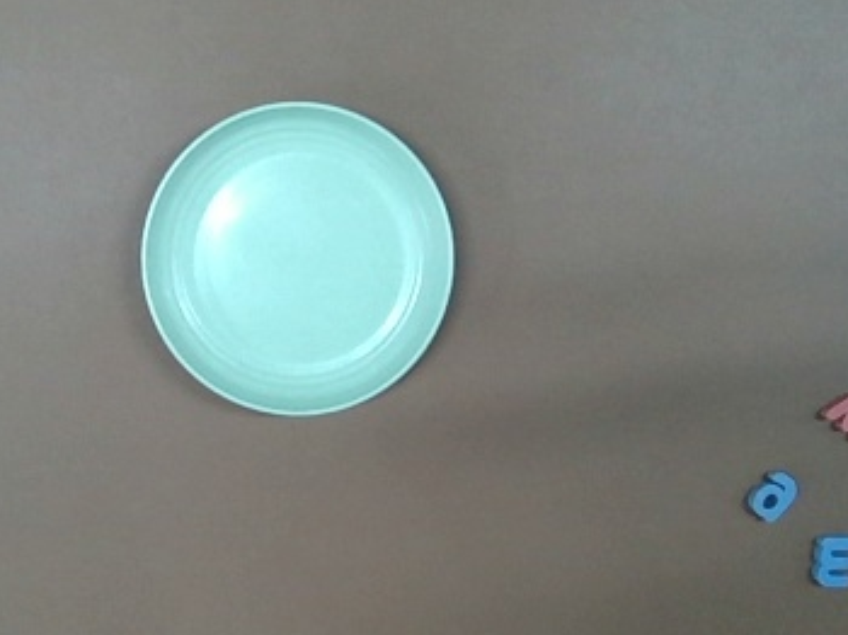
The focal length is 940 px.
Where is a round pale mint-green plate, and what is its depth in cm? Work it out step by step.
Pixel: (299, 233)
Edges: (296, 103), (296, 413)
Size in pixels = 413 − 103 = 310 px
True size ≈ 19.8 cm
Distance = focal length × true size / size in pixels = 940 × 19.8 / 310 = 60.0 cm
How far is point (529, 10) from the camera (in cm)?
60.2
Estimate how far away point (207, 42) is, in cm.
60.3
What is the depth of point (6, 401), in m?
0.639
